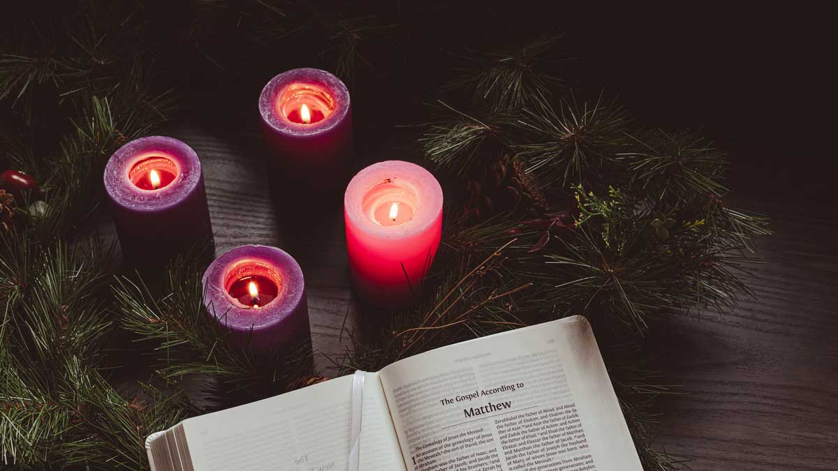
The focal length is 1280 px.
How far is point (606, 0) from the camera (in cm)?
99.8
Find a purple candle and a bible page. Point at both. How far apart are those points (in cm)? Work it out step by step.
Purple candle: at (156, 199), depth ≈ 91.3 cm
Bible page: at (298, 432), depth ≈ 85.3 cm
Difference across the image ≈ 18.9 cm
Depth difference = 91.3 - 85.3 = 6.0 cm
Straight-line distance = √(difference across the image² + depth difference²) = √(18.9² + 6.0²) = 19.8 cm
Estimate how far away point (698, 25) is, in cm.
100.3
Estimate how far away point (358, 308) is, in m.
0.974
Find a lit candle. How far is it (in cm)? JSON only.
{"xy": [392, 229], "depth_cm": 90.1}
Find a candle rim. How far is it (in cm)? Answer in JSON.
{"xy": [250, 313], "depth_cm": 87.6}
